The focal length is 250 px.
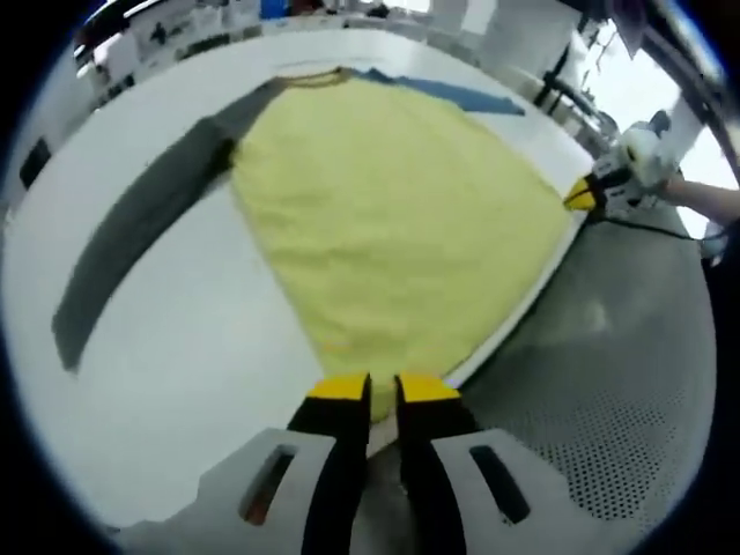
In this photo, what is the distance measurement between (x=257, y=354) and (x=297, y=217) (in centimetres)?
10.0

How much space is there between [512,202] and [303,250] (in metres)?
0.222

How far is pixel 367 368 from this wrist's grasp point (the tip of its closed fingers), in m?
0.013

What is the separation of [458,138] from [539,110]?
0.608 metres

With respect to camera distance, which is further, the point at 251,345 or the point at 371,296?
the point at 371,296

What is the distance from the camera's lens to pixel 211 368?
114 mm

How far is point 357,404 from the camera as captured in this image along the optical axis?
8.3 cm

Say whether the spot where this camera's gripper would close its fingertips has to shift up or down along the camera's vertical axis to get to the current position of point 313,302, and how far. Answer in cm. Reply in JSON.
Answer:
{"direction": "up", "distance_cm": 3.1}

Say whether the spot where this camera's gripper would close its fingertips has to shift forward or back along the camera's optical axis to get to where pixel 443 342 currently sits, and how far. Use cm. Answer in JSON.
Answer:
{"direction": "forward", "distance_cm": 2.7}

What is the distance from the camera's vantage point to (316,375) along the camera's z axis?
0.421ft

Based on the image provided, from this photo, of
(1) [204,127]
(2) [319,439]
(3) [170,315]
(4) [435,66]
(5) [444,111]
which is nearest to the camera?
(2) [319,439]

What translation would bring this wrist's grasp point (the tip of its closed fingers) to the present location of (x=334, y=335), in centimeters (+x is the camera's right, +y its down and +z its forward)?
(-2.4, -1.2, 1.6)

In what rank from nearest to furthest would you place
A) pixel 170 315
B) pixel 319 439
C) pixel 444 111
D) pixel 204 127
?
pixel 319 439, pixel 170 315, pixel 204 127, pixel 444 111

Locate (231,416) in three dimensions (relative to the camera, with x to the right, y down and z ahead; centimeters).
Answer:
(-8.6, 8.5, 10.5)

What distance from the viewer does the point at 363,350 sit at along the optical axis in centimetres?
13.9

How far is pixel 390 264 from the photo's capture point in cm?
16.9

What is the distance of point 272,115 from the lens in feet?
0.765

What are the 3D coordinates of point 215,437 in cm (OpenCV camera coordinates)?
(-9.7, 9.9, 9.5)

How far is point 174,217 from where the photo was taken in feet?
0.498

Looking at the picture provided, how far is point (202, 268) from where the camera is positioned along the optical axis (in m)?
0.141

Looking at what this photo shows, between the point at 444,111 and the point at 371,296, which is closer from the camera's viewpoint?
the point at 371,296

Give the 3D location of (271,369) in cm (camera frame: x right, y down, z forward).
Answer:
(-6.3, 5.7, 12.4)

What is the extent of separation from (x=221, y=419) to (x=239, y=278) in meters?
0.093

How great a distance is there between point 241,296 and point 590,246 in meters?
0.398

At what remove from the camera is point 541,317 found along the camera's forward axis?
18.5 centimetres

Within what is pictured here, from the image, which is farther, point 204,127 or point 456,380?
point 204,127
